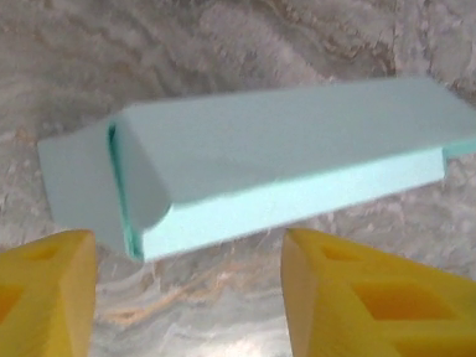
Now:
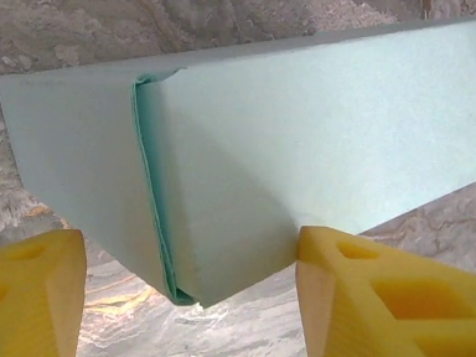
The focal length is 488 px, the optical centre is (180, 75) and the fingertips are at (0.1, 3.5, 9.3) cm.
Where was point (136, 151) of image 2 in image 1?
[109, 167]
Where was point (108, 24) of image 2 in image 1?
[118, 98]
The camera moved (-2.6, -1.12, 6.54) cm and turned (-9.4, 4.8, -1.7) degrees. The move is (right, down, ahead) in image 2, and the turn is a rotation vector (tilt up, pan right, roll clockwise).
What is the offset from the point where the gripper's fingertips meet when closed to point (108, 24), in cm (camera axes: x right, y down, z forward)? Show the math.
Same point in image 1: (118, 98)
Lens distortion: small
Without the rotation = (118, 98) rotated by (9.4, -4.8, 1.7) degrees = (76, 15)
Shift in x = 76 - 108 = -32 px
Pixels from centre = 76 - 180 = -104 px
Depth = (focal length · move right - pixels from centre · move ahead) / shift = (488 · (-2.6) - (-104) · 6.54) / (-32) = (-1268.8 - (-680.16)) / (-32) = -588.64 / (-32) = 18.4 cm
Right of the camera = (x - centre x) · depth / focal length = (108 - 180) · 18.4 / 488 = -2.7 cm
Down from the camera = (y - centre y) · depth / focal length = (24 - 75) · 18.4 / 488 = -1.9 cm
From the fingertips = (right, down, depth) - fingertips = (-2.7, -1.9, 18.4) - (0.1, 3.5, 9.3) = (-2.8, -5.4, 9.1) cm
Between the fingers? no
